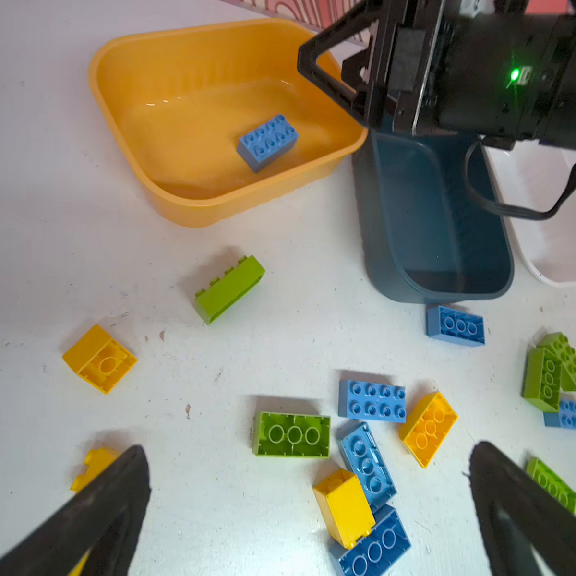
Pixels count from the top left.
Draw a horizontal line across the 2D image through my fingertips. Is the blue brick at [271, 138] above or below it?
In the 2D image, the blue brick at [271, 138] is above the fingertips.
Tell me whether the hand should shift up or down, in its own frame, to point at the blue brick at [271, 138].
It's up.
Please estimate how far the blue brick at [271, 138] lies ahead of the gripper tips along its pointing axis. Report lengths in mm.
Around 320 mm to go.
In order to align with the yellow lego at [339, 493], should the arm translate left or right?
Right!
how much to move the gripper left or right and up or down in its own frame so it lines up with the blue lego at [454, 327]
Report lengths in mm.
It's 172 mm right and 117 mm down in the gripper's frame.
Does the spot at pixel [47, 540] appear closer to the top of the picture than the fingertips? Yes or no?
No.
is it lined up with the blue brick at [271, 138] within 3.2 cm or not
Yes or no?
No.
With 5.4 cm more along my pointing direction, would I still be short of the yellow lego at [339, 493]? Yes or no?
Yes.
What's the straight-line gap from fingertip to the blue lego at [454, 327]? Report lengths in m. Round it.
Close to 0.32 m.
